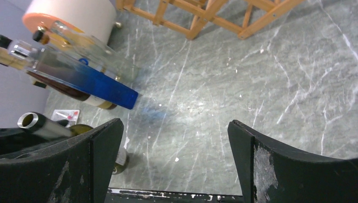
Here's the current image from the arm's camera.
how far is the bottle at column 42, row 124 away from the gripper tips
roughly 8.4in
